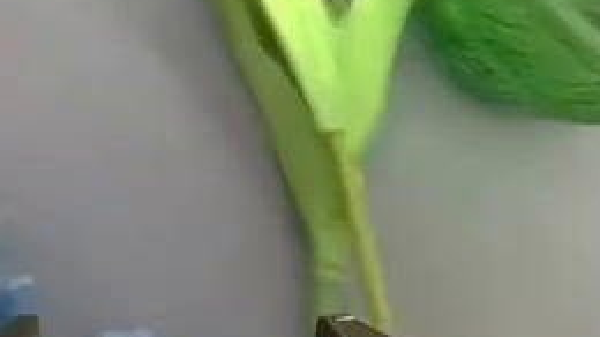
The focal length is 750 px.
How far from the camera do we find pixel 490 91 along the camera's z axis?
7.99 inches

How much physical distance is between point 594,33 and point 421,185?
0.207 ft

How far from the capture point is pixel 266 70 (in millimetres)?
209

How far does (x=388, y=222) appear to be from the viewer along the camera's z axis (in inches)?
8.34

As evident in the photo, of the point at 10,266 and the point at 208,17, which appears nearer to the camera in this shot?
the point at 10,266

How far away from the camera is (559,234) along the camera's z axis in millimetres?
223

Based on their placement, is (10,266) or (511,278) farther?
(511,278)

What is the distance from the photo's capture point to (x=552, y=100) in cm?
18.5

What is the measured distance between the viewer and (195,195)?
0.656ft

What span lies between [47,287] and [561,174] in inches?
5.64

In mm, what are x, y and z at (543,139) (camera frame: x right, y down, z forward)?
(65, -7, 228)

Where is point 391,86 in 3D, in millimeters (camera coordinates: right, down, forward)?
(24, -22, 220)

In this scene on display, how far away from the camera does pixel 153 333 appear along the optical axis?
0.189 m

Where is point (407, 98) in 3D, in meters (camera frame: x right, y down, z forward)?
(0.028, -0.019, 0.220)

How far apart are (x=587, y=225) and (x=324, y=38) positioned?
0.090 meters

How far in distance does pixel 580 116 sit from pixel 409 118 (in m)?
0.046

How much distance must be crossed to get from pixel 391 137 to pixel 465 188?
0.024 metres

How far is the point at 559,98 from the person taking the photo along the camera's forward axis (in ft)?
0.599

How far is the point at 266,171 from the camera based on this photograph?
20.7 cm

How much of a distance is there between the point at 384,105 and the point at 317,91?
3.1cm
